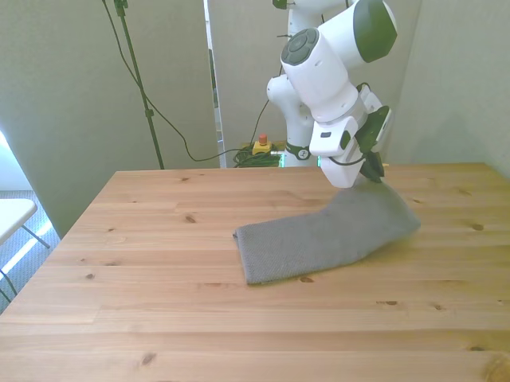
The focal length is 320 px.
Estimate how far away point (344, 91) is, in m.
0.51
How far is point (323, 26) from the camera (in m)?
0.54
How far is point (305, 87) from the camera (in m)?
0.50
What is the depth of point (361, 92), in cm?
60.8
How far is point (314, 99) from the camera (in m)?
0.51
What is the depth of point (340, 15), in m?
0.53
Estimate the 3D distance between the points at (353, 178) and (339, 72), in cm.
19.5
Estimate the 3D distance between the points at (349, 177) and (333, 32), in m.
0.25
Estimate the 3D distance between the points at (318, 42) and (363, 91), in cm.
18.8
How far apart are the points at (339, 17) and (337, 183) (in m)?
0.28
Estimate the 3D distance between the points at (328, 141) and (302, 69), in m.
0.13
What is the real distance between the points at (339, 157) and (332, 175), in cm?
4.3
